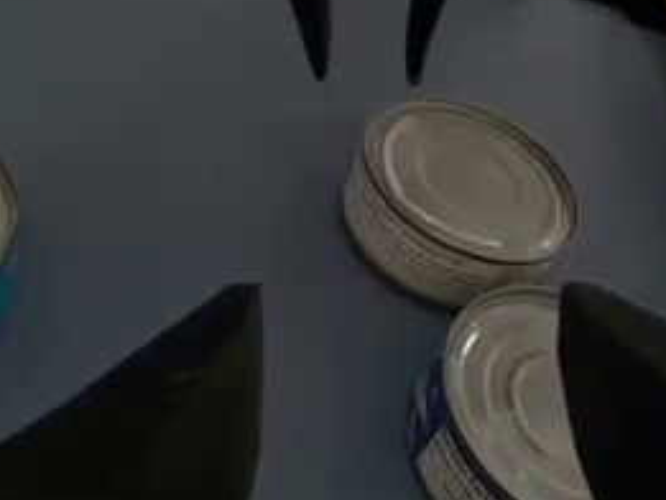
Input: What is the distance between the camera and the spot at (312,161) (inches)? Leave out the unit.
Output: 13.0
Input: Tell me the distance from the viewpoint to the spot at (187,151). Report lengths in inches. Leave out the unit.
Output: 12.3
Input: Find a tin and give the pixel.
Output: (460,200)
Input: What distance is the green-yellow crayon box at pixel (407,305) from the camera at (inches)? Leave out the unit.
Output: Can't see any green-yellow crayon box.
